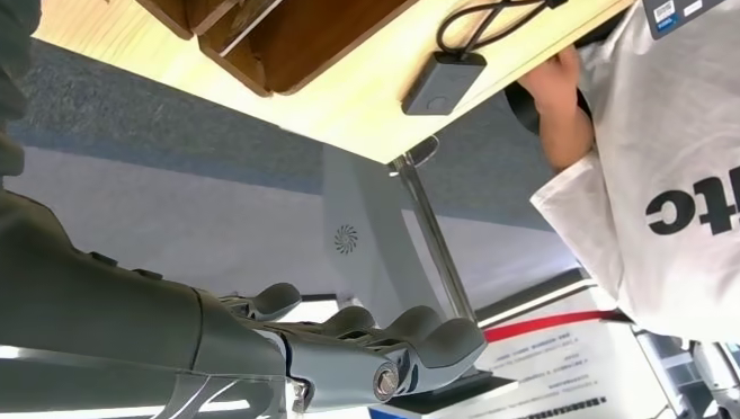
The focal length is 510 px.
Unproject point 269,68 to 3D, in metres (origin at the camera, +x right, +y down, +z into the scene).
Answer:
(-0.038, -0.053, 0.185)

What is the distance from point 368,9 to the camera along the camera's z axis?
0.162 meters

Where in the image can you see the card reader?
(445, 81)

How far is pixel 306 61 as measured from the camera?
17.4 cm

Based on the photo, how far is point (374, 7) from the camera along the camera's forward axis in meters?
0.161

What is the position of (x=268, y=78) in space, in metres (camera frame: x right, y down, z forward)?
(-0.038, -0.049, 0.185)

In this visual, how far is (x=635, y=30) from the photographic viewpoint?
719 mm

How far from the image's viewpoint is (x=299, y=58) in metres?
0.177

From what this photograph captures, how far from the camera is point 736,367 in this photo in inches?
60.09

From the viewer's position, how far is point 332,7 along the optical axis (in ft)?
0.563

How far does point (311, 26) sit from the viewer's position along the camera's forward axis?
0.176 meters
